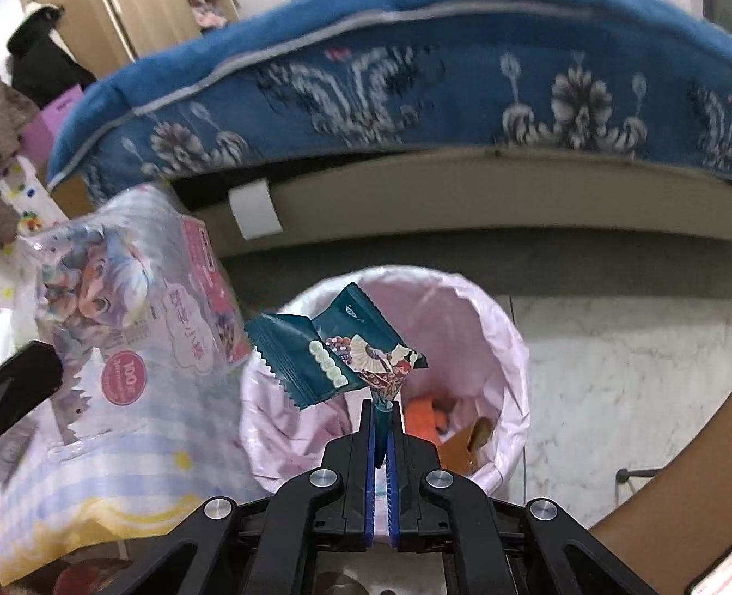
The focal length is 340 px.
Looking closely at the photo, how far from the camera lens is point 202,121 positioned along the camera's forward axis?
16.20 inches

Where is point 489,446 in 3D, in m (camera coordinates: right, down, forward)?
(0.102, 0.121, 0.244)

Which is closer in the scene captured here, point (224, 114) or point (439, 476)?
point (439, 476)

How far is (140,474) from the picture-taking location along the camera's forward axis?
152 mm

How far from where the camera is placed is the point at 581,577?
4.0 centimetres

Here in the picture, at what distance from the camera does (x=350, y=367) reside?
114 mm

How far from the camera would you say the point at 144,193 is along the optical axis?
42.5 cm

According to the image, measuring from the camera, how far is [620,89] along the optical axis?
0.923 ft

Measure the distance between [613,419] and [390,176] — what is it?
1.811 feet

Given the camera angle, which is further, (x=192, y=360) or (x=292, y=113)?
(x=292, y=113)

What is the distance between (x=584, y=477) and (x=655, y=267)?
531mm

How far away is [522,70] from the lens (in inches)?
12.19

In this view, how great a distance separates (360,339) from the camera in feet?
0.405

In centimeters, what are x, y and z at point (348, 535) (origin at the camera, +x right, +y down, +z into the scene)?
(-0.4, 5.1, 5.9)

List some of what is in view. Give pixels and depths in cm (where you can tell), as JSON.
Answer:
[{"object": "teal snack wrapper", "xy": [331, 352], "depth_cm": 11.6}, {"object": "brown board", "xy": [702, 504]}, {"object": "bin", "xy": [505, 341], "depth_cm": 28.0}]

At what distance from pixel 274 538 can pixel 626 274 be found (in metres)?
0.807

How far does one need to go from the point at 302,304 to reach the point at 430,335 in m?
0.158

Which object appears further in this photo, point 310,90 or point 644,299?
point 644,299
